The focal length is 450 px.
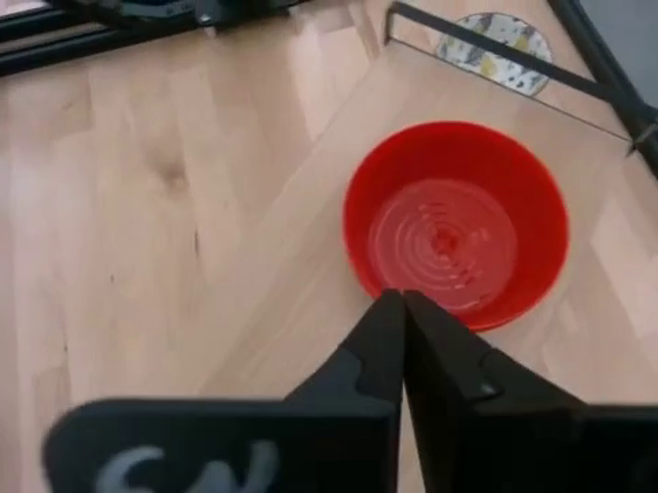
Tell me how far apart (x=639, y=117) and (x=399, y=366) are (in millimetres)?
314

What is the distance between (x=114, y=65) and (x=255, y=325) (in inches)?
17.47

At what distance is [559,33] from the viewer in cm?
52.8

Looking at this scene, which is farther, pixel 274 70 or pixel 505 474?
pixel 274 70

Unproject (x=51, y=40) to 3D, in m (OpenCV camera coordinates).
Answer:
(-0.344, -0.257, 0.576)

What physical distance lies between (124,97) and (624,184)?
57.8 centimetres

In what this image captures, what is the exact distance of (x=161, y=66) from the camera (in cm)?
56.4

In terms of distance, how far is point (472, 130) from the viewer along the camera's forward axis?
0.848 feet

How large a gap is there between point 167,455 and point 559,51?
61.7cm

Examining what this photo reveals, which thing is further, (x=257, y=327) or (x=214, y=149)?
(x=214, y=149)

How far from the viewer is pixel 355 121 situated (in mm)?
336

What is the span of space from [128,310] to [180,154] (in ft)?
0.593

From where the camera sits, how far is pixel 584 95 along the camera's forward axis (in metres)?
0.297

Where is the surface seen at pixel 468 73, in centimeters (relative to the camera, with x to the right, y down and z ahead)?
(10.8, -13.5, 33.9)

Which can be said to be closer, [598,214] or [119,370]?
[598,214]

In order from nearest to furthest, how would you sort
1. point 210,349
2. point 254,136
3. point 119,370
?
point 210,349 < point 119,370 < point 254,136

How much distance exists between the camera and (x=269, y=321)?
0.999ft

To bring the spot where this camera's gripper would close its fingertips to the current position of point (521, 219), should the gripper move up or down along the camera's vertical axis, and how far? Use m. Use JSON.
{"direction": "up", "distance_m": 0.035}

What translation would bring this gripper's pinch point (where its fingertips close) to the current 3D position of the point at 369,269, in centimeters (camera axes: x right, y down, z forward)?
(0.6, -0.5, 15.5)

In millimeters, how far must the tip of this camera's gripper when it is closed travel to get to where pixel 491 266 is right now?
178

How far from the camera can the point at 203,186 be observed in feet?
1.627

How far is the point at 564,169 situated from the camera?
311 mm

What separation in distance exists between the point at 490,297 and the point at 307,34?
44.1cm

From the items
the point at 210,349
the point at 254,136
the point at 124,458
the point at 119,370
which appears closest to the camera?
the point at 124,458

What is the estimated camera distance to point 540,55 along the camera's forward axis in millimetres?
462

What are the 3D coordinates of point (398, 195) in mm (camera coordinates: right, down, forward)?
(45, -33, 287)

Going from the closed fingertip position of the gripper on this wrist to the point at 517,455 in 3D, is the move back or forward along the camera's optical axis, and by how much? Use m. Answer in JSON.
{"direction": "back", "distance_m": 0.062}
